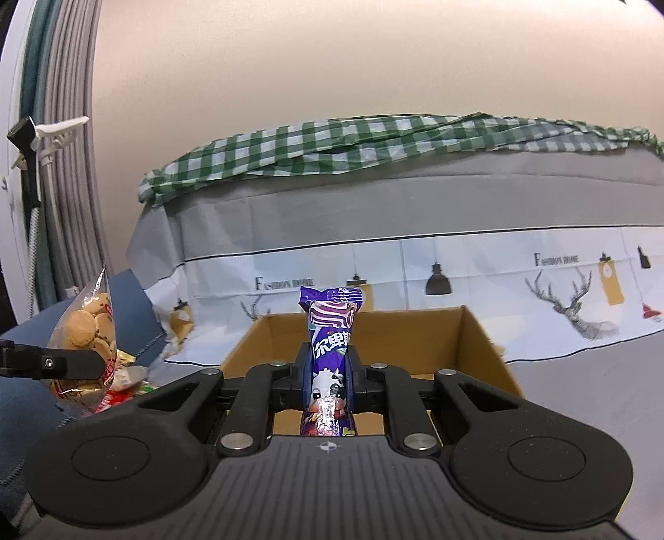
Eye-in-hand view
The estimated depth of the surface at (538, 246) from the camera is 22 in.
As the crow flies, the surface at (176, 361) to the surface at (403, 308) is 18 in.
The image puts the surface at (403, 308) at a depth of 24 in.
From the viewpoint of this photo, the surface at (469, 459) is 2 in away.
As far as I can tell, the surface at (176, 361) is 21 in from the camera.
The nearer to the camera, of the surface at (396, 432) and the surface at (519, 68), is the surface at (396, 432).
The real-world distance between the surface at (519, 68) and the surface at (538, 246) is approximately 21 in.
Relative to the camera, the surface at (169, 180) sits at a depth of 25 in.
